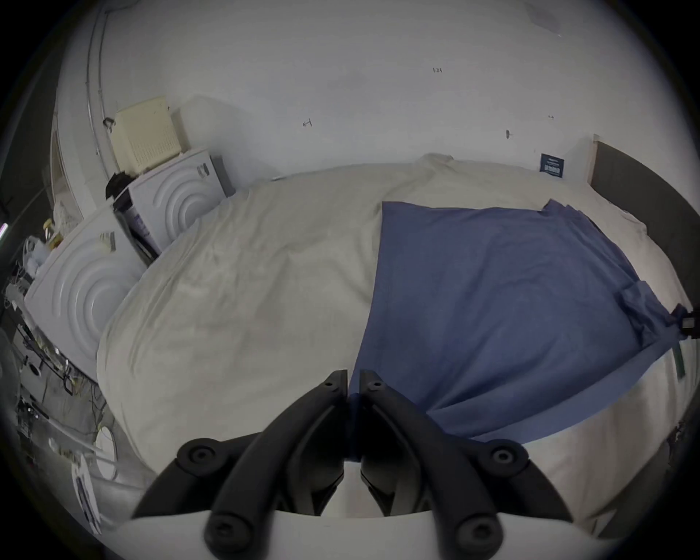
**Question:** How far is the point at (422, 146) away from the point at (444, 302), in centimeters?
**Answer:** 89.6 centimeters

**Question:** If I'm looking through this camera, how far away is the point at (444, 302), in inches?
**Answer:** 9.3 inches

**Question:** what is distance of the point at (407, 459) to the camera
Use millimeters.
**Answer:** 48 millimeters

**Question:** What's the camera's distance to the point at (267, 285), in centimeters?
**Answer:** 32.5 centimeters

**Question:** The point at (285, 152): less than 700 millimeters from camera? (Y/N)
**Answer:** N

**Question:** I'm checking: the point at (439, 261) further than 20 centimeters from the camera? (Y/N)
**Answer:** Y

